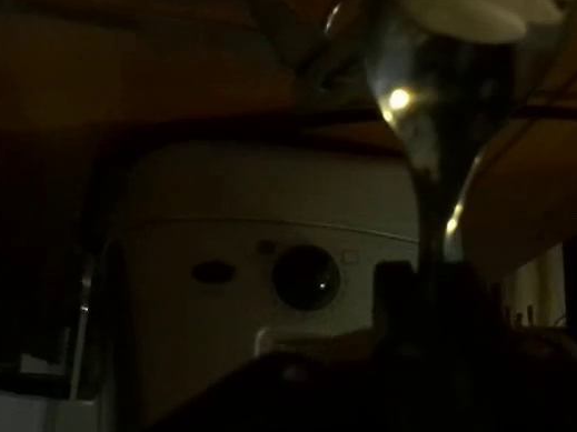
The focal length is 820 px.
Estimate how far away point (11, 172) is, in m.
0.39
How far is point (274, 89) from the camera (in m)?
0.29
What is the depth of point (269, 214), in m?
0.31
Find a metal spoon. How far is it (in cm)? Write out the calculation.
Position in the image: (443, 81)
Endpoints: (370, 89), (554, 59)
Span in the image = sqrt((554 - 370)**2 + (89 - 59)**2) = 186 px
Physical span ~ 3.2 cm
Depth = focal length * physical span / span in the image = 820 * 3.2 / 186 = 14.1 cm
